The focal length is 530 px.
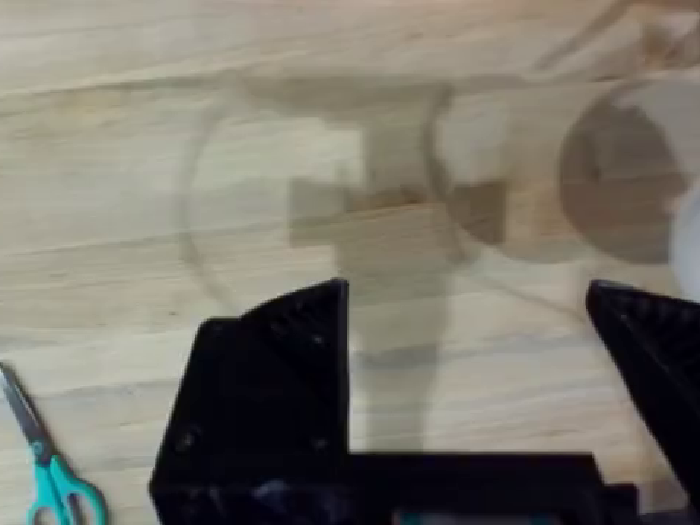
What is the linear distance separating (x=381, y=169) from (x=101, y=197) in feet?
0.84

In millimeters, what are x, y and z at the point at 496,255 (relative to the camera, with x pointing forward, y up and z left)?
(507, 6, -140)

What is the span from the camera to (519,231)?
503 millimetres

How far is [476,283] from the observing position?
511mm

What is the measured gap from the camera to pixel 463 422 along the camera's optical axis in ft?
1.77

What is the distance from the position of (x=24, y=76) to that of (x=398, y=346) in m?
0.42

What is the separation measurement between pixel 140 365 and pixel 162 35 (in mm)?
304

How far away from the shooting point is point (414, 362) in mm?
525

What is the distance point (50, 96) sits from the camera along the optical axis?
468mm

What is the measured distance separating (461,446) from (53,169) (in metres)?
0.47

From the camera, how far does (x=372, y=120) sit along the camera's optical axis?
480mm

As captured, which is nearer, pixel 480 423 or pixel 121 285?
pixel 121 285

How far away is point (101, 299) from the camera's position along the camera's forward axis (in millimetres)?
502

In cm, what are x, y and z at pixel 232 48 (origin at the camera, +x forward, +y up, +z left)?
(46.6, 18.6, 10.2)

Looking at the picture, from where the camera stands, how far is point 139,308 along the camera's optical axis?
50.5 centimetres

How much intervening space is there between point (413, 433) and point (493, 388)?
9.3 centimetres

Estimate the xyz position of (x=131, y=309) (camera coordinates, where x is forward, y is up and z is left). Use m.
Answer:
(0.505, -0.045, 0.208)

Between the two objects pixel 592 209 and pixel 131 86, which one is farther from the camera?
pixel 592 209

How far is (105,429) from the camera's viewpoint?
52.8cm

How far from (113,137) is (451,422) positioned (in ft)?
1.38

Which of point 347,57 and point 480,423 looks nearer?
point 347,57
